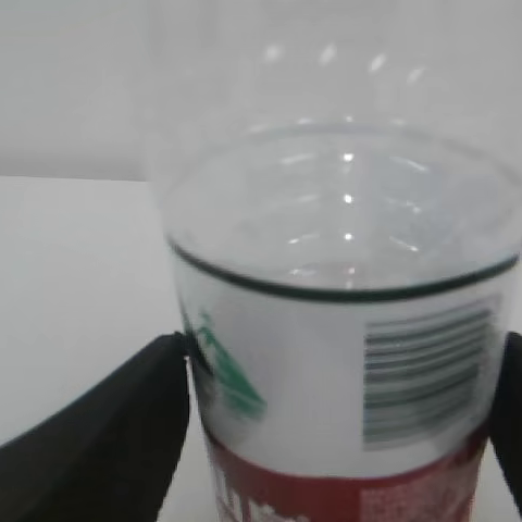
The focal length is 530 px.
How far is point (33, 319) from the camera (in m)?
0.24
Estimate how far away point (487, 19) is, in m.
0.28
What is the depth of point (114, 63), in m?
0.30
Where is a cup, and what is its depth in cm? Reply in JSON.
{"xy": [348, 151], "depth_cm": 32.9}
